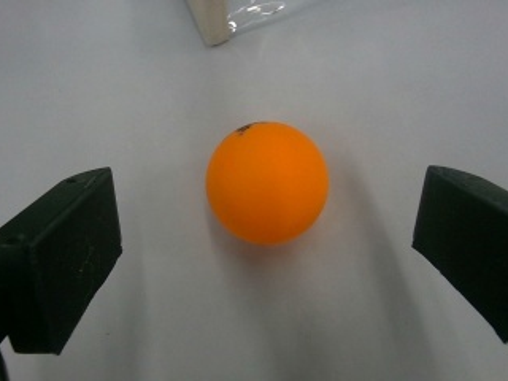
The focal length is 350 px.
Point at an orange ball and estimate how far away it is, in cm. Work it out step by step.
Position in the image: (267, 181)
Opposite edges: (233, 131), (301, 233)
Size in pixels = sqrt((301 - 233)**2 + (233 - 131)**2) = 123 px
True size ~ 3.8 cm
Depth = focal length * true size / size in pixels = 350 * 3.8 / 123 = 10.8 cm
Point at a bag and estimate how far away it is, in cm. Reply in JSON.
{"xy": [215, 24], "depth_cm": 15.0}
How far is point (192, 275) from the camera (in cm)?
13.0
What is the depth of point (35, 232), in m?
0.06
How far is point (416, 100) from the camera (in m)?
0.14
